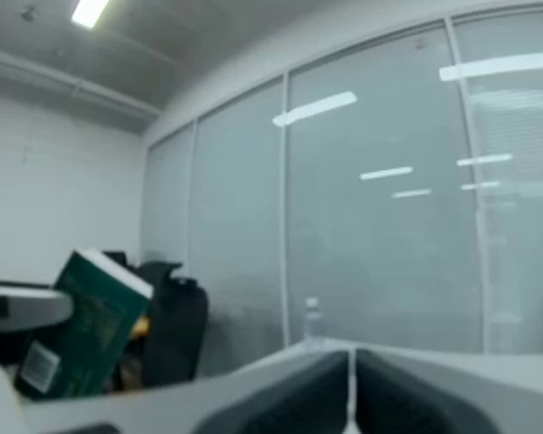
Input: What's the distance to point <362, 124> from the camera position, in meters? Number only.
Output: 1.29
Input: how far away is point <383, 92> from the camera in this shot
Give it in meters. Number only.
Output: 1.22
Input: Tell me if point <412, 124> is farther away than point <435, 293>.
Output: Yes.
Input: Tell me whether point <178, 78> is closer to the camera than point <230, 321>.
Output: No.
